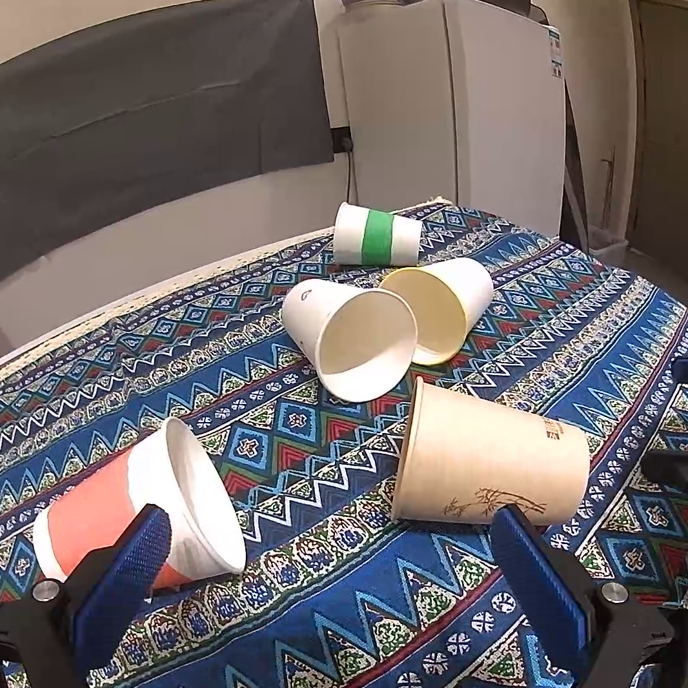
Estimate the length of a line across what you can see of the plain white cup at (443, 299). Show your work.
Real size ≈ 5.7 cm
Edges: (428, 265), (463, 343)
Size in the image = √((463 − 428)² + (343 − 265)²) = 85 px
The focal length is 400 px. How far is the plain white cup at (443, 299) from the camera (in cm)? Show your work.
Depth = focal length × real size / size in the image = 400 × 5.7 / 85 = 26.8 cm
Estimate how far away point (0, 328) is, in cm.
86.3
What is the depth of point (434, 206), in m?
0.56
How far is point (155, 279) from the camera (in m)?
1.07
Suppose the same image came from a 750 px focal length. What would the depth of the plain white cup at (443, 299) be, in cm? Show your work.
Depth = focal length × real size / size in the image = 750 × 5.7 / 85 = 50.3 cm
